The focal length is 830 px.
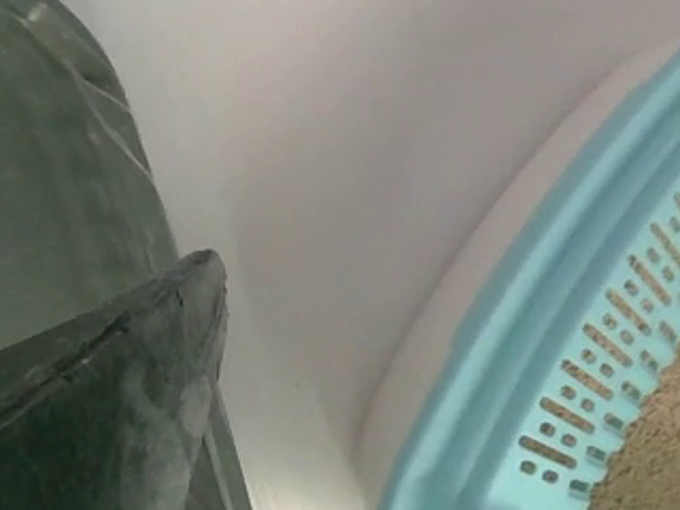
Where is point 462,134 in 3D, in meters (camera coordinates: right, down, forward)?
(0.055, -0.053, 0.364)

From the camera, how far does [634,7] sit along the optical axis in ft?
1.259

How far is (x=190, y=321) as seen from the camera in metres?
0.138

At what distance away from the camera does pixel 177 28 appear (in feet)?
1.036

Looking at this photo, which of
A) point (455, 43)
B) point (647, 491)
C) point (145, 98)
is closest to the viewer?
point (145, 98)

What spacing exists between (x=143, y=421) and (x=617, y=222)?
8.05 inches

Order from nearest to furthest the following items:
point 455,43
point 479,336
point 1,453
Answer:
point 1,453 → point 479,336 → point 455,43

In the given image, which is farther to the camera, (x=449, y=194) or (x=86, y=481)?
(x=449, y=194)

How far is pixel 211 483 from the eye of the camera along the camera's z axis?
0.295 meters

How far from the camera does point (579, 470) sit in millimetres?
294

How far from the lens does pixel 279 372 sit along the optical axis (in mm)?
357

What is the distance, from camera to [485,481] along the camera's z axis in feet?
0.907

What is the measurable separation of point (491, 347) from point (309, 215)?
10.3 cm

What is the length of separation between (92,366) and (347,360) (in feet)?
0.867

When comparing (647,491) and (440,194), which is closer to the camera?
(440,194)

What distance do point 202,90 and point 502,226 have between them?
0.432ft

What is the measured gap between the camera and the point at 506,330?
283mm

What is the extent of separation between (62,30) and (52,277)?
0.103m

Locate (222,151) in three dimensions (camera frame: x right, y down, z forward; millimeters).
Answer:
(-45, -40, 331)

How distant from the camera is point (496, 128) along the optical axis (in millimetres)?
370

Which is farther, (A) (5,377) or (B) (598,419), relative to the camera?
(B) (598,419)

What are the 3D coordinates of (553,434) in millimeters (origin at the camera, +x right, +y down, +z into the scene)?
(73, 62, 283)

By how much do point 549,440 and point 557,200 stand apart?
83 millimetres
